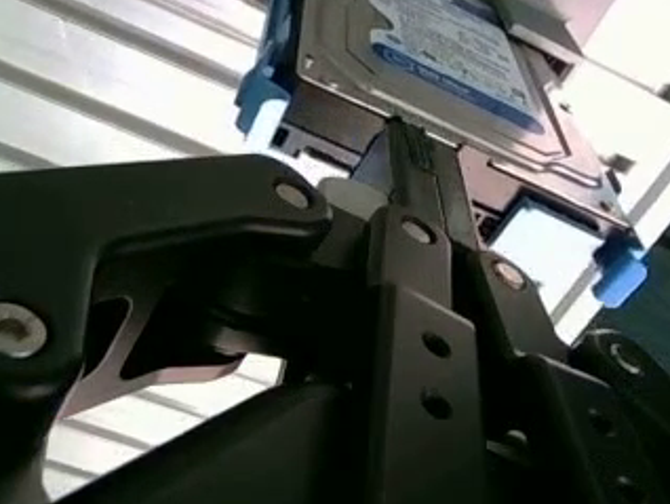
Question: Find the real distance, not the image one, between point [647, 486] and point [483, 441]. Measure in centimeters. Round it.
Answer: The Euclidean distance from point [647, 486] to point [483, 441] measures 2 centimetres.

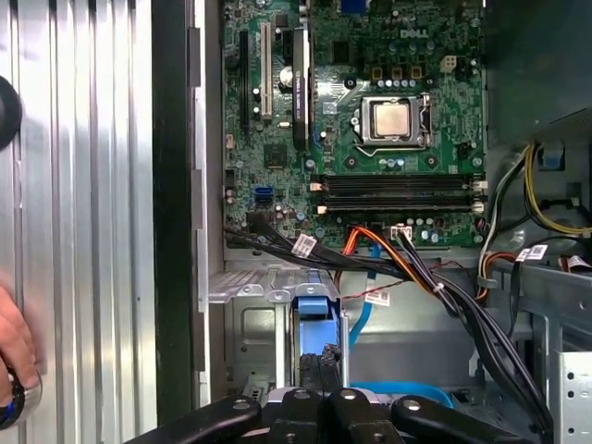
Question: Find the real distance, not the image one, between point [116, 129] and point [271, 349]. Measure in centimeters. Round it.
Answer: The Euclidean distance from point [116, 129] to point [271, 349] measures 27 centimetres.

